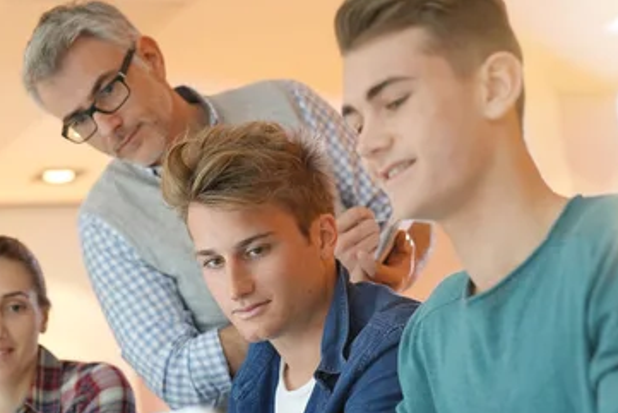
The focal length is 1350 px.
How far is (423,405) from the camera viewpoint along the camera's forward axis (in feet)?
4.54

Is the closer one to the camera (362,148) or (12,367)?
(362,148)

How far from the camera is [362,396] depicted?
1555 millimetres

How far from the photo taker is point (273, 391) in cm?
174

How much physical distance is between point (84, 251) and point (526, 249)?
0.93 metres

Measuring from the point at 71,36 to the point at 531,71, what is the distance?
2.69 ft

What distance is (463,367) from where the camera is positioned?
132cm

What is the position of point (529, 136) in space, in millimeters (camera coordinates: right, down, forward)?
(218, -69, 1341)

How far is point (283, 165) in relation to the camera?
1698 millimetres

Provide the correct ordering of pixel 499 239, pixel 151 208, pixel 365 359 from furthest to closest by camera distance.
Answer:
pixel 151 208 → pixel 365 359 → pixel 499 239

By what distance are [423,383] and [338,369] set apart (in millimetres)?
246

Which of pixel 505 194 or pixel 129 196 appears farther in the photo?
pixel 129 196

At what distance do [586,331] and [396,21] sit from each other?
1.23 ft

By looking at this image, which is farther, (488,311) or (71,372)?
(71,372)

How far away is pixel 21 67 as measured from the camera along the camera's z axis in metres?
2.07

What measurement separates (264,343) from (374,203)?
0.25 metres

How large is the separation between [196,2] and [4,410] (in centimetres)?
68

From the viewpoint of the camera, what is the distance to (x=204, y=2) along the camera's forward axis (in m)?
2.02

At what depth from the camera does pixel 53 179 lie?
2.02 m

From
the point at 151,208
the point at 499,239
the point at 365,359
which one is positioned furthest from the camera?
the point at 151,208

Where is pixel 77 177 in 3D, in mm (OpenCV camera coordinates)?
(-339, -43, 1994)

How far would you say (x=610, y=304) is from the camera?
3.89ft

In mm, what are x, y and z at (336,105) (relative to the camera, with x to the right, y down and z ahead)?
(32, -117, 1580)
